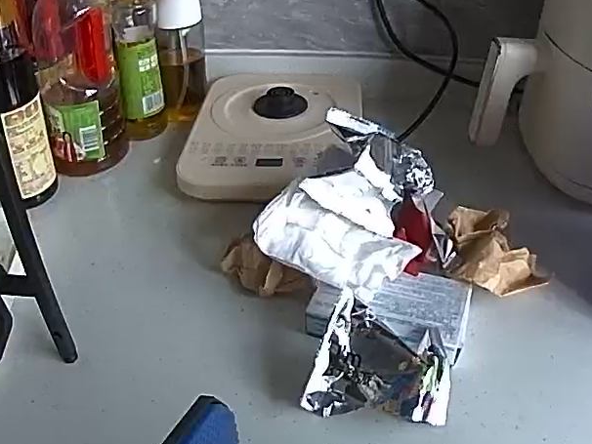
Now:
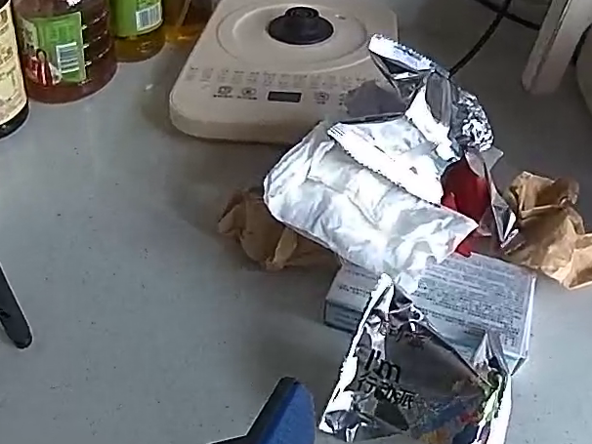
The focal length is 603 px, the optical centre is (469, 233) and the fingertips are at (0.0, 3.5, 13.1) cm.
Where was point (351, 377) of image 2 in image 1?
[325, 366]
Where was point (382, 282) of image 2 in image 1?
[344, 294]
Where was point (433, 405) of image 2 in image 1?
[386, 381]
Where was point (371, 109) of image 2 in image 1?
[333, 166]
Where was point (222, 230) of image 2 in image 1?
[225, 268]
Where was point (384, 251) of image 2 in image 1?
[348, 273]
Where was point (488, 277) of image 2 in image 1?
[433, 290]
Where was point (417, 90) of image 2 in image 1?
[363, 148]
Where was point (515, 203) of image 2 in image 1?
[451, 231]
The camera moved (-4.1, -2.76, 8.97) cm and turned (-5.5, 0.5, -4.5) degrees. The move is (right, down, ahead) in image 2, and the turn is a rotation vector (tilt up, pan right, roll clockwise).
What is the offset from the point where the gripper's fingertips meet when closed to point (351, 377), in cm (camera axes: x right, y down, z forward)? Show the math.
Match in image 1: (325, 366)
Lens distortion: small
Corrected for the turn = (325, 366) rotated by (5.5, -0.5, 4.5) degrees = (314, 295)
Disparity in y = 295 - 377 = -82 px
Pixels from centre = 295 - 233 = 62 px
Depth = (focal length * move down - pixels from centre * move ahead) / disparity = (603 * (-2.76) - 62 * 8.97) / (-82) = (-1664.28 - 556.14) / (-82) = -2220.42 / (-82) = 27.1 cm
Right of the camera ~ -5.5 cm
Down from the camera ~ 6.7 cm
Offset = (right, down, depth) - fingertips = (-5.5, 6.7, 27.1) - (0.0, 3.5, 13.1) = (-5.5, 3.2, 14.0) cm
If I closed now, would that point be between the fingertips? no
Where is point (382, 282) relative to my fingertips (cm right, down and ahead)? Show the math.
Match in image 1: (344, 294)
Lens distortion: small
Corrected for the turn = (344, 294) rotated by (5.5, -0.5, 4.5) degrees = (337, 226)
Disparity in y = 226 - 282 = -56 px
Pixels from centre = 226 - 233 = -7 px
Depth = (focal length * move down - pixels from centre * move ahead) / disparity = (603 * (-2.76) - (-7) * 8.97) / (-56) = (-1664.28 - (-62.79)) / (-56) = -1601.49 / (-56) = 28.6 cm
Right of the camera = (x - centre x) * depth / focal length = (382 - 469) * 28.6 / 603 = -4.1 cm
Down from the camera = (y - centre y) * depth / focal length = (282 - 233) * 28.6 / 603 = 2.3 cm
Offset = (right, down, depth) - fingertips = (-4.1, 2.3, 28.6) - (0.0, 3.5, 13.1) = (-4.1, -1.2, 15.5) cm
If I closed now, would that point be between the fingertips? no
